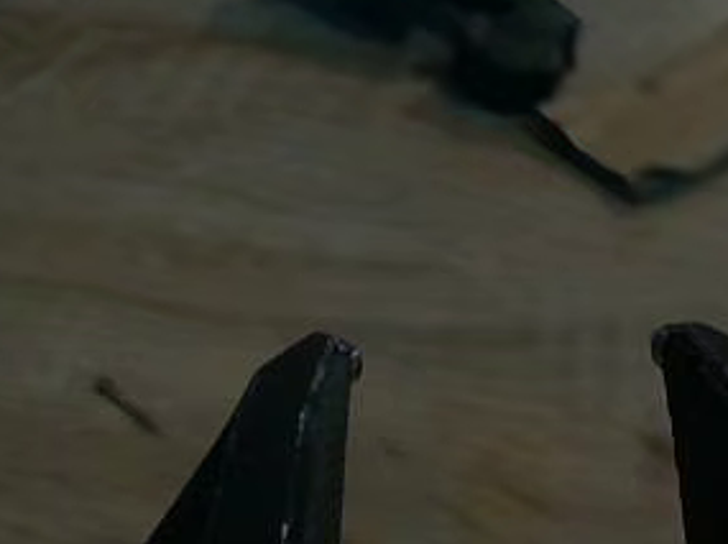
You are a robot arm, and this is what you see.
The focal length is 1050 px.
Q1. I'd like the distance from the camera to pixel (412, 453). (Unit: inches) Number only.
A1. 7.4

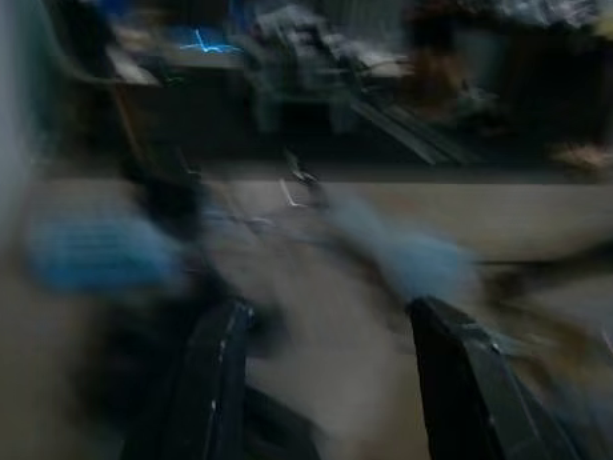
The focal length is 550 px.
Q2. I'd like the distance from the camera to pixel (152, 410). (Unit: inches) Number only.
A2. 2.9

